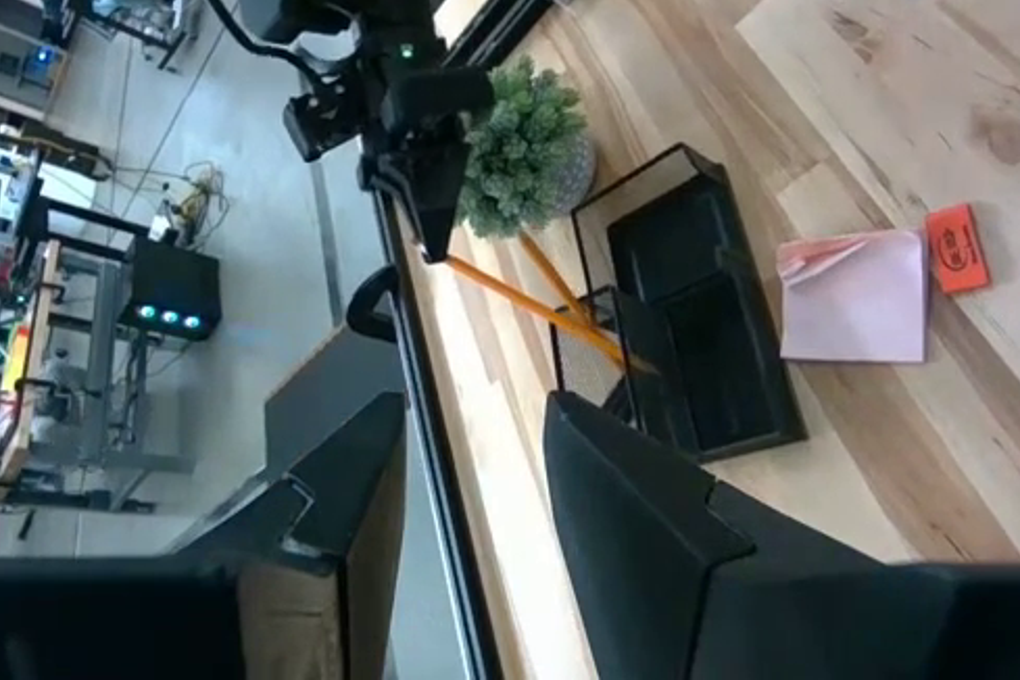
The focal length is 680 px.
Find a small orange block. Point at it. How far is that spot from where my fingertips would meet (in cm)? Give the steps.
Where the fingertips would meet: at (488, 428), depth: about 11.0 cm
Small orange block: at (952, 230), depth: about 37.1 cm
Forward = object depth - fingertip depth = 37.1 - 11.0 = 26.1 cm
Right of the fingertips: about 28.2 cm
Down from the fingertips: about -6.3 cm
Total distance = sqrt(forward^2 + right^2 + down^2) = sqrt(26.1^2 + 28.2^2 + (-6.3)^2) = 38.9 cm
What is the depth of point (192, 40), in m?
5.73
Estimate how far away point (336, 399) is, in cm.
267.4
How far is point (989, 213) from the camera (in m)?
0.36
